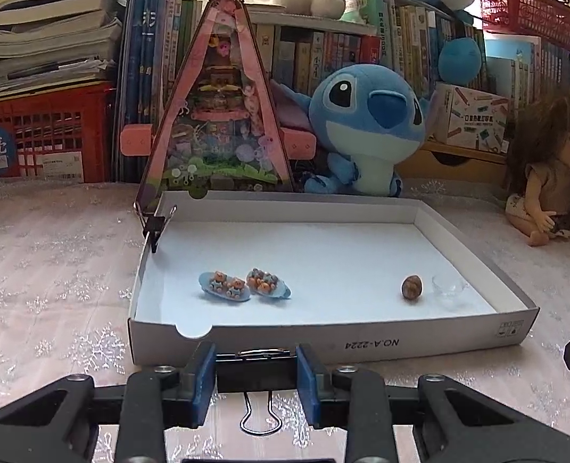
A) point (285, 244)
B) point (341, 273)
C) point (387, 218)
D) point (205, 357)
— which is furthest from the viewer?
point (387, 218)

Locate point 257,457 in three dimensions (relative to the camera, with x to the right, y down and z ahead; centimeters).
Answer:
(-1.2, 11.4, 17.8)

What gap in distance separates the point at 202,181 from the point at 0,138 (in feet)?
1.020

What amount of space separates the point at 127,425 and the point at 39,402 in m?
0.027

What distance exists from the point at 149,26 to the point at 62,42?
114 millimetres

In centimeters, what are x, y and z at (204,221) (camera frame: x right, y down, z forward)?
(-8.6, -1.2, 41.9)

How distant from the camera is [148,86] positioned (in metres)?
0.475

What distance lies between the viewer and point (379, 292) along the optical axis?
1.085ft

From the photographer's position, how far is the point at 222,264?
13.55 inches

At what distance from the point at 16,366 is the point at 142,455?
205mm

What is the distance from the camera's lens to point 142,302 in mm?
250

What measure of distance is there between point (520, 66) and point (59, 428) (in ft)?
2.436

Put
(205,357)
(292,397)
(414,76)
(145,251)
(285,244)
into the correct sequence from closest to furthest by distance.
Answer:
(205,357) < (292,397) < (145,251) < (285,244) < (414,76)

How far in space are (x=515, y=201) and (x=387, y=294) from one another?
1.219 feet

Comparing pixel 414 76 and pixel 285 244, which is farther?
pixel 414 76

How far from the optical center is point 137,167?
20.12 inches

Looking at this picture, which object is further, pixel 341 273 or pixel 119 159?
pixel 119 159

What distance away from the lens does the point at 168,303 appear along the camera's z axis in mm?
279

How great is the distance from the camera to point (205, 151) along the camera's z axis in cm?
43.5

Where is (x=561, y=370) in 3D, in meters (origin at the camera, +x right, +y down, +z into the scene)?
(0.230, 0.109, 0.254)

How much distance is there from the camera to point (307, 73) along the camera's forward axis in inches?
21.67

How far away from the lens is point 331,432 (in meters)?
0.197
